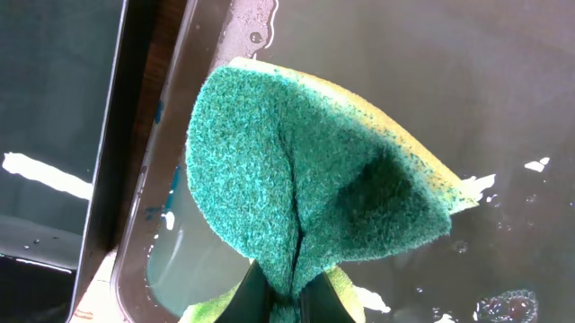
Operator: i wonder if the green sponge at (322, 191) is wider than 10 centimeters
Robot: No
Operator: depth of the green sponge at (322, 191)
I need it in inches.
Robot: 3.1 inches
